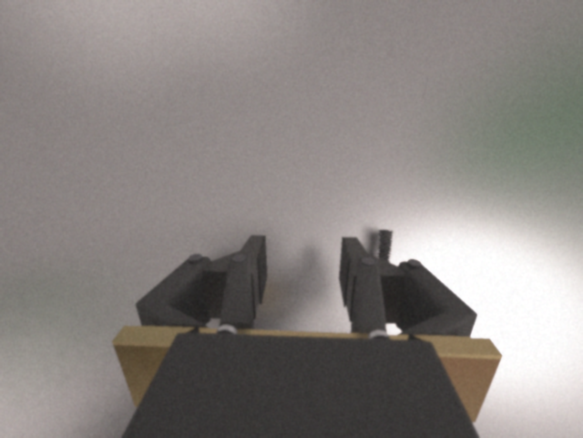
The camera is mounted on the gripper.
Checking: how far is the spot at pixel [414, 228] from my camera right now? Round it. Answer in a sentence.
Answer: The z-distance from the camera to the spot at pixel [414, 228] is 16 cm.
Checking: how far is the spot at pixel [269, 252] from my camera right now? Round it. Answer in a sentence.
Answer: The z-distance from the camera to the spot at pixel [269, 252] is 15 cm.
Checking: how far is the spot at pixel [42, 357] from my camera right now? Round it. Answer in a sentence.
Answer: The z-distance from the camera to the spot at pixel [42, 357] is 13 cm.
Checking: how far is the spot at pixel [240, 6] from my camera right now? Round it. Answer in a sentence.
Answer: The z-distance from the camera to the spot at pixel [240, 6] is 16 cm.
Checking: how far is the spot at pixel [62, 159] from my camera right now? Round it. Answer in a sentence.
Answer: The z-distance from the camera to the spot at pixel [62, 159] is 14 cm.
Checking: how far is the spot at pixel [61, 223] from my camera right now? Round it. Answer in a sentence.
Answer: The z-distance from the camera to the spot at pixel [61, 223] is 13 cm.
